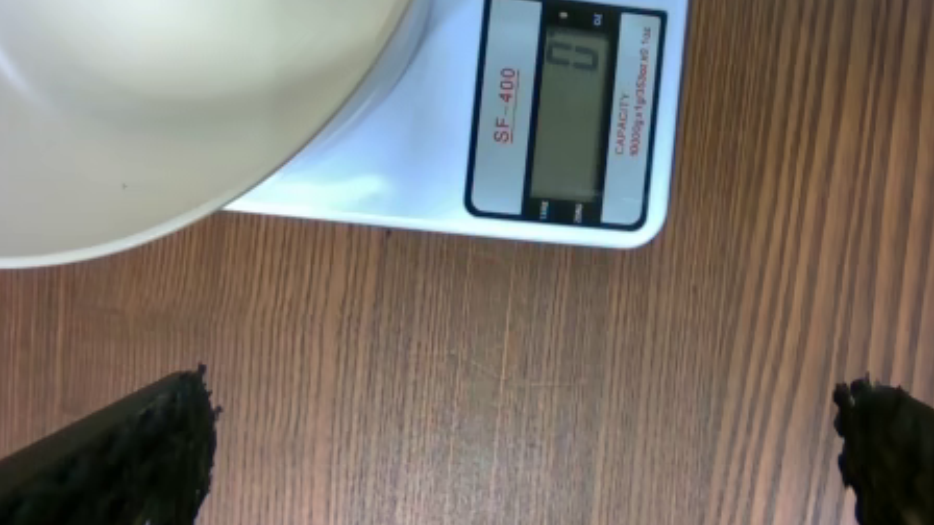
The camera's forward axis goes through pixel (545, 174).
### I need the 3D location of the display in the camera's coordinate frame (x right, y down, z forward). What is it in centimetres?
(0.7, -0.6, 20.4)

